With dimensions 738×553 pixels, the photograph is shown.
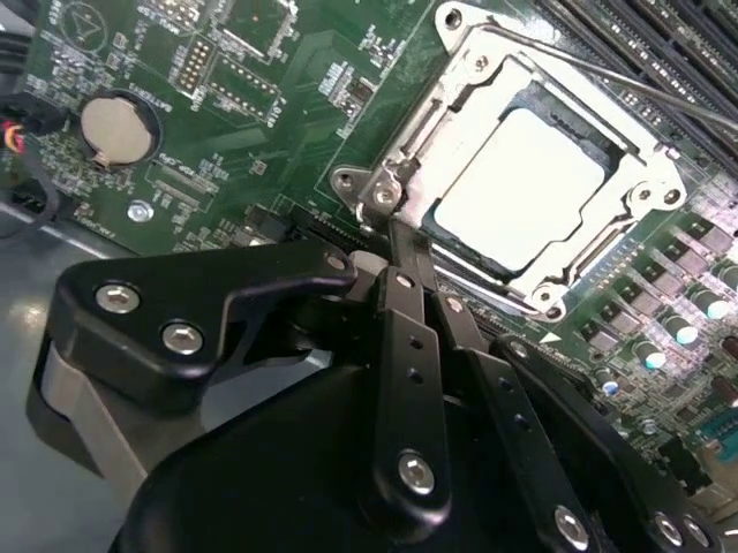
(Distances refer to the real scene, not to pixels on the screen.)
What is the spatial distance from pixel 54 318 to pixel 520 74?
12.8 cm

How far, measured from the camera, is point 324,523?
58 mm

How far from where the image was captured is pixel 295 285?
3.89 inches

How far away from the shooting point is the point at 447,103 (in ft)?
0.440

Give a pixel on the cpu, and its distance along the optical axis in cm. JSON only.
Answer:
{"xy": [519, 190], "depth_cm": 14.5}

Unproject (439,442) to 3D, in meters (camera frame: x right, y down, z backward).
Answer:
(0.011, 0.026, -0.070)

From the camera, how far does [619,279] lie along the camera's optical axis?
17.1cm

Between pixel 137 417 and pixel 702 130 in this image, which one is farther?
pixel 702 130

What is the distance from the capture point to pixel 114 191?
0.152 meters

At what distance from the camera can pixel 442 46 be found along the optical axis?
0.132m

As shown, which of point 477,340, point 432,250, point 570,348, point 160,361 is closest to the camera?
point 160,361

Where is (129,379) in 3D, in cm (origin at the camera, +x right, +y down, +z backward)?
(-3.5, 1.5, -6.6)

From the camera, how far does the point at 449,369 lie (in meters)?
0.104

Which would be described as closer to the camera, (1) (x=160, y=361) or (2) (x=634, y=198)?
(1) (x=160, y=361)

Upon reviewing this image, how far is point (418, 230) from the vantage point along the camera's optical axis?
0.155 m

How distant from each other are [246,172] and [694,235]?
157 millimetres

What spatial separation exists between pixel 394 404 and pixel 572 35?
0.119 metres

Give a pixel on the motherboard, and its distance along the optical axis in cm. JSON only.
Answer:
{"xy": [266, 104], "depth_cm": 13.9}

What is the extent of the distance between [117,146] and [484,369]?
12.5 cm
